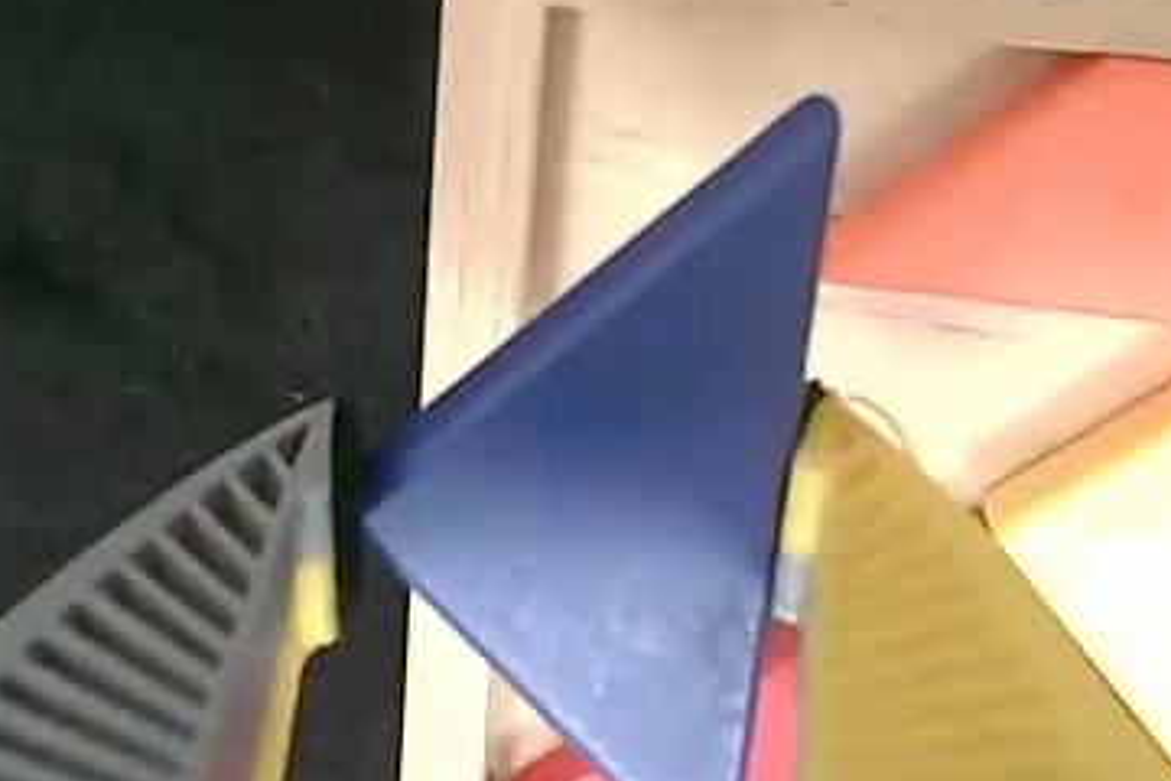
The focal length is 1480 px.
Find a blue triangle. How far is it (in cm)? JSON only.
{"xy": [574, 502], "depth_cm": 11.9}
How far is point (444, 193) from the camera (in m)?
0.156
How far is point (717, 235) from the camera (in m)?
0.111
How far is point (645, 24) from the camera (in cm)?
14.8
